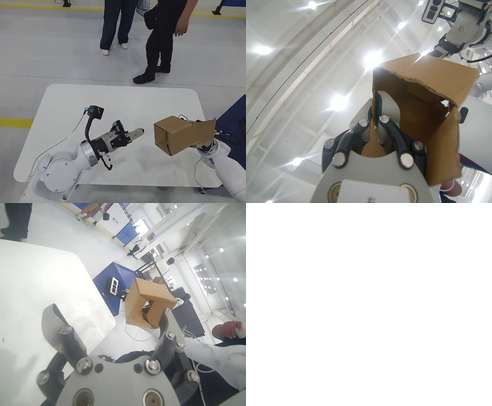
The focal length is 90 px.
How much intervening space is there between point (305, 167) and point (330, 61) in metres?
5.07

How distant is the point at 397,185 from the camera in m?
0.04

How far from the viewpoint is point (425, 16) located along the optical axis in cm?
21.5

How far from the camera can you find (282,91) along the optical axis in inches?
118.73

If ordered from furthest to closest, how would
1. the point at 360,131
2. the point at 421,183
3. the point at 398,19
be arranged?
the point at 398,19 > the point at 360,131 > the point at 421,183

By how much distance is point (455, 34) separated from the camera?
6.69 inches

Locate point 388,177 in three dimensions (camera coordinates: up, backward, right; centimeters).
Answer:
(-4.3, -4.8, 0.9)

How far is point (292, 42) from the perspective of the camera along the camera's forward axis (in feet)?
9.41

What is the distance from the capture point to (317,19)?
2.92 metres

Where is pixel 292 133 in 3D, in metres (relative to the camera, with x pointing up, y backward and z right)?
(-1.624, -3.930, -3.644)

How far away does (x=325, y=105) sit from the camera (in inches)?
149.94

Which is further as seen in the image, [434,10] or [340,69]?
[340,69]

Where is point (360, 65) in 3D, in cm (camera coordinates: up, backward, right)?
(126.2, -362.6, -40.6)

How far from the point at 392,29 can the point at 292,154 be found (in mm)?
7079

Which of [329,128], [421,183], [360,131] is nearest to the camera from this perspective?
[421,183]

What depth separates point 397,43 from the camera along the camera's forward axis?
362.1cm

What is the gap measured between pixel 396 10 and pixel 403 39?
3.596 ft

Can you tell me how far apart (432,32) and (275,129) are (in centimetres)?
796.5

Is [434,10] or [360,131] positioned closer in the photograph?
[360,131]

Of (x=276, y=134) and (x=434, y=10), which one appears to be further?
(x=276, y=134)

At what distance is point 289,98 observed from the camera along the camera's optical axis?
3475mm

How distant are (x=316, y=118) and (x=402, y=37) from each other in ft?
16.07

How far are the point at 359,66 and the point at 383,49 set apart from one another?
114.9cm
